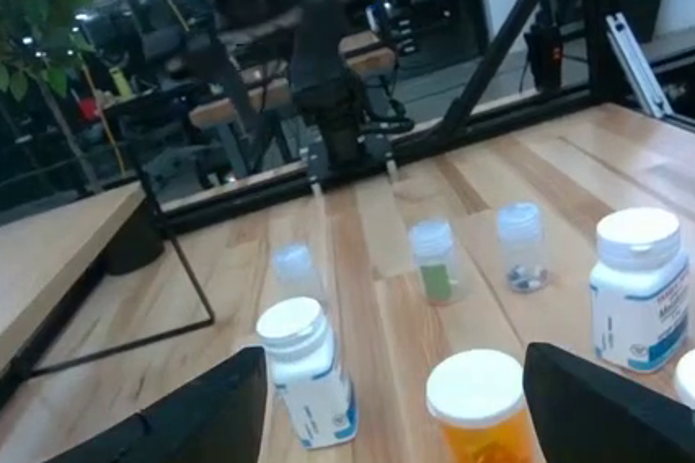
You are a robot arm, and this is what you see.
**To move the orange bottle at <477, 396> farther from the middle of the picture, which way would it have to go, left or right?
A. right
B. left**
A

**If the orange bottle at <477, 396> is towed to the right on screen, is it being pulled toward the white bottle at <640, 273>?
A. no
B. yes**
B

